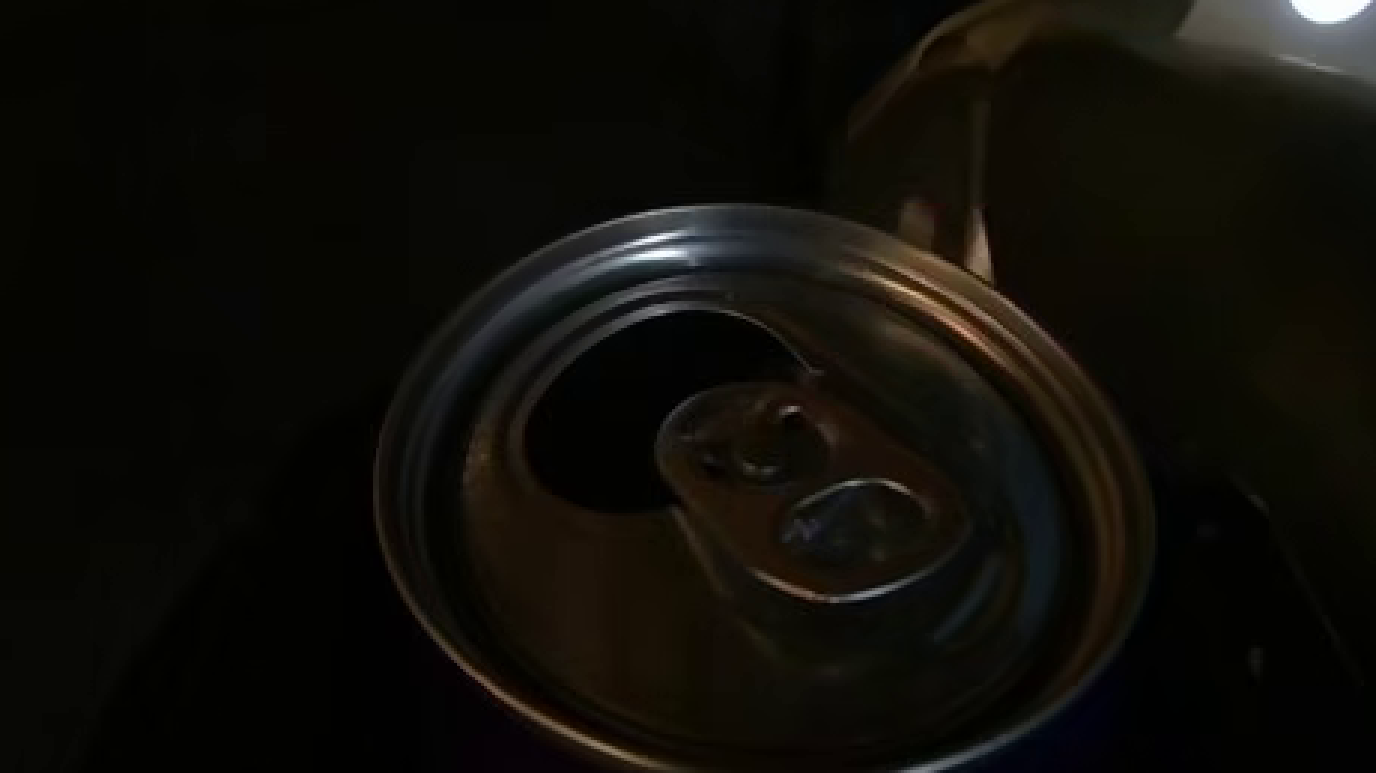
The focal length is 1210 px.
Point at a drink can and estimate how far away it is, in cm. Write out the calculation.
Location: (765, 520)
Opposite edges: (413, 613), (1135, 613)
Apparent span = 1135 - 413 = 722 px
Physical span ≈ 4.3 cm
Depth = focal length · physical span / apparent span = 1210 · 4.3 / 722 = 7.2 cm
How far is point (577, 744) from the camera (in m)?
0.065
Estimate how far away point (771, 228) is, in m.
0.094
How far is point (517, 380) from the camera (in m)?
0.085
